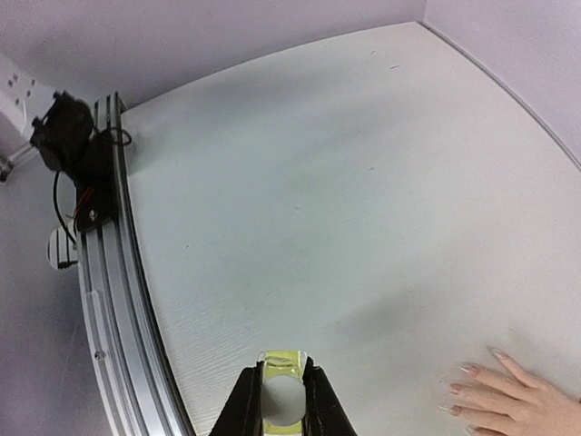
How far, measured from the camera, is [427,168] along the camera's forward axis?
40.6 centimetres

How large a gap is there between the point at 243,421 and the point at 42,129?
1.332ft

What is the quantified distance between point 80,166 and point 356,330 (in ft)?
1.386

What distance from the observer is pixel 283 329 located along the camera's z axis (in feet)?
1.057

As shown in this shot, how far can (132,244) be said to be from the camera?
0.383 meters

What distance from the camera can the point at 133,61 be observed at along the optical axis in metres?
0.487

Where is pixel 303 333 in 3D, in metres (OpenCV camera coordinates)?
(0.021, 0.122, 0.318)

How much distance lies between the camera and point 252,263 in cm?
36.2

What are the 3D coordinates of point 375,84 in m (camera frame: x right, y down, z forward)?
(0.161, -0.238, 0.501)

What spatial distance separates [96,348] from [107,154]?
0.290m

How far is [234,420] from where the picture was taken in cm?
6.3

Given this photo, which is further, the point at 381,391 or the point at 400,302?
the point at 400,302

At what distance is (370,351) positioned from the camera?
0.301 meters

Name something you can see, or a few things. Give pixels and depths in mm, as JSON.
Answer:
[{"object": "table", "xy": [318, 182], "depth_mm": 409}, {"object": "nails", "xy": [469, 369], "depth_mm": 255}, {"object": "ribbed aluminium rail", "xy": [104, 301], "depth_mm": 342}, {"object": "tiny bottle", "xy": [282, 400], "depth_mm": 83}]

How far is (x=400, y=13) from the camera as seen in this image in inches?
24.00

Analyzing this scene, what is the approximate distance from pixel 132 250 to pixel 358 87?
439mm

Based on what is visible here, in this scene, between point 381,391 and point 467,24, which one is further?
point 467,24
